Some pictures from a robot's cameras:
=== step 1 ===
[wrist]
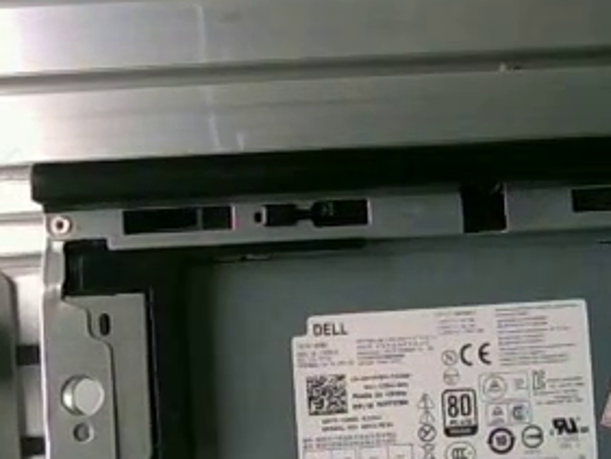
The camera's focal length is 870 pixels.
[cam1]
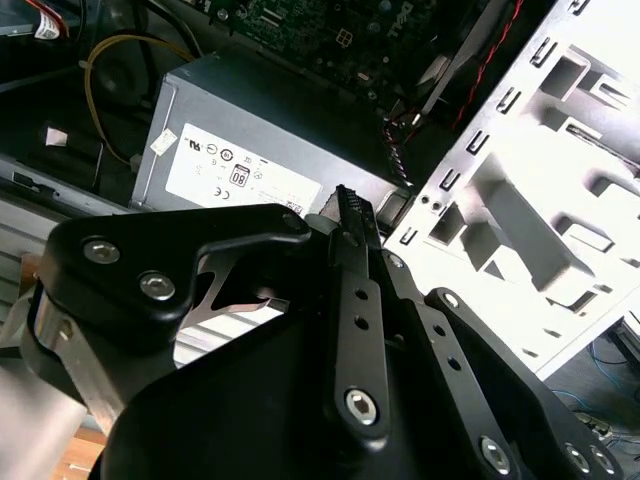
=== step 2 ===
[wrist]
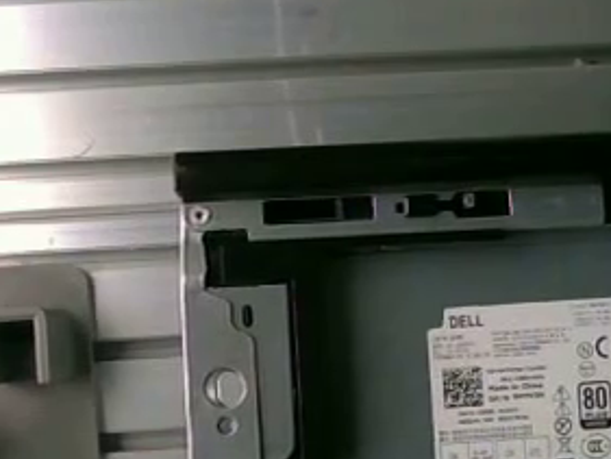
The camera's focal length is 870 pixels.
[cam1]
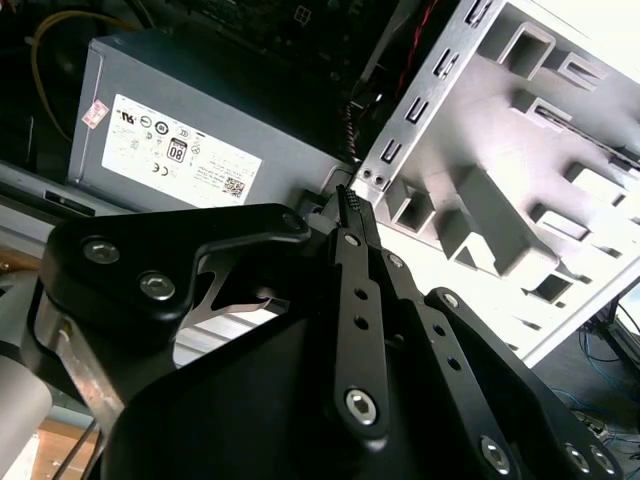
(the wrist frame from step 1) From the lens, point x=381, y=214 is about 21.4 centimeters away.
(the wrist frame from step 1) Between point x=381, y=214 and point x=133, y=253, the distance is 6.2 centimeters.
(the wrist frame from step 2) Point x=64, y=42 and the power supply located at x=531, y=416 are 26.4 centimeters apart.
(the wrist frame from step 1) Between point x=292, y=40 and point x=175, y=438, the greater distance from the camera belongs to point x=292, y=40.
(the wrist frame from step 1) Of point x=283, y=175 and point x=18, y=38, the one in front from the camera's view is point x=283, y=175.
